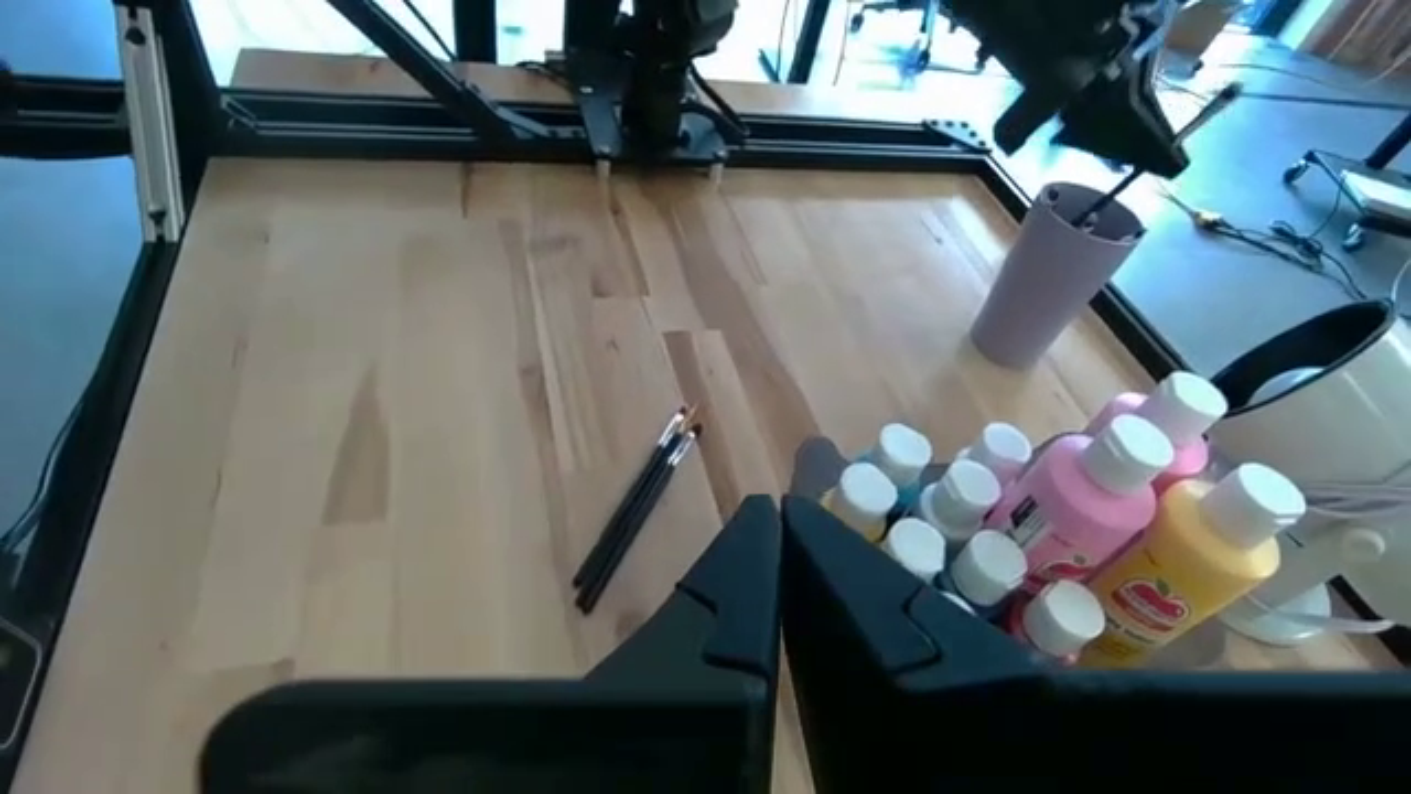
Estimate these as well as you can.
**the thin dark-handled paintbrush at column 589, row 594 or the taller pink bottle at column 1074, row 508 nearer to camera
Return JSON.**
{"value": "taller pink bottle"}

